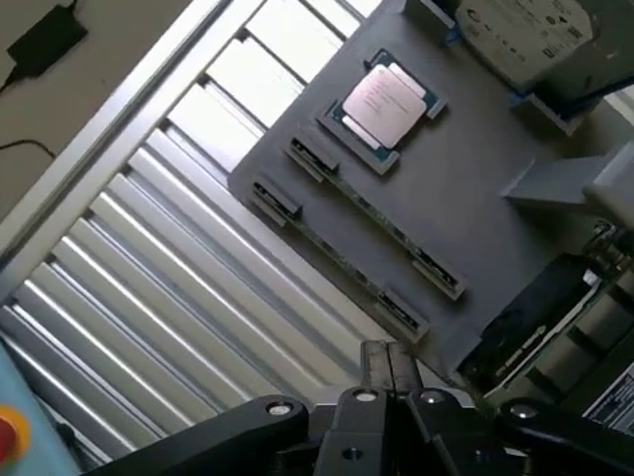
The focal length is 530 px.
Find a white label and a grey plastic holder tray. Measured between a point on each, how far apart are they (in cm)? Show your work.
White label: at (516, 16), depth ≈ 26.4 cm
Grey plastic holder tray: at (401, 224), depth ≈ 34.8 cm
Gap in the image plane ≈ 11.8 cm
Depth gap = 34.8 - 26.4 = 8.4 cm
Distance = √(gap in the image plane² + depth gap²) = √(11.8² + 8.4²) = 14.5 cm
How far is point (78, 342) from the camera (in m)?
0.363
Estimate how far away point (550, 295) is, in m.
0.286
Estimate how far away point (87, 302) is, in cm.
36.3
